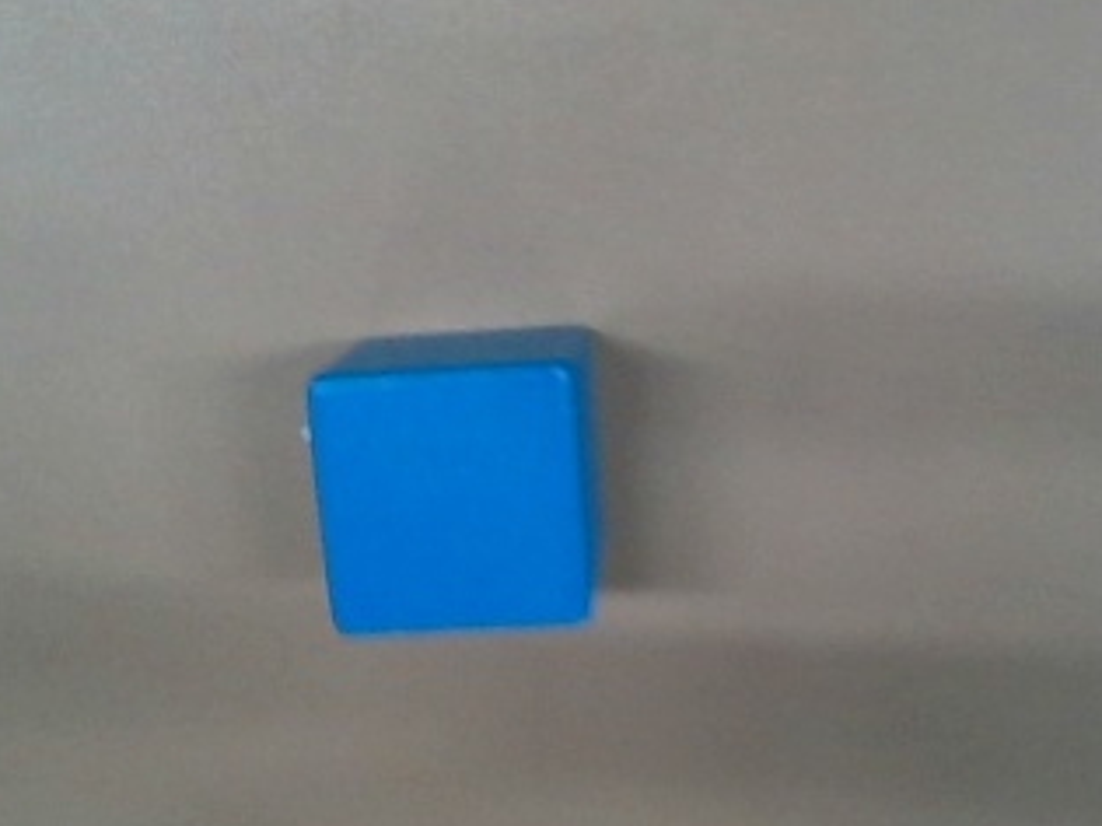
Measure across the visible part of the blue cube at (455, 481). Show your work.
Actual span ~ 5.2 cm
Endpoints: (312, 489), (595, 475)
Span in the image = sqrt((595 - 312)**2 + (489 - 475)**2) = 283 px
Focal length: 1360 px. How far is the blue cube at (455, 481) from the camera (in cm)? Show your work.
Distance from the camera = focal length * actual span / span in the image = 1360 * 5.2 / 283 = 25.0 cm
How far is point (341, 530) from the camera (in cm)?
24.8
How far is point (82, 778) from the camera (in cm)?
31.7
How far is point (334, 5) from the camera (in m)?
0.277
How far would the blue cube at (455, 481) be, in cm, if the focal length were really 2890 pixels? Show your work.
Distance from the camera = focal length * actual span / span in the image = 2890 * 5.2 / 283 = 53.1 cm
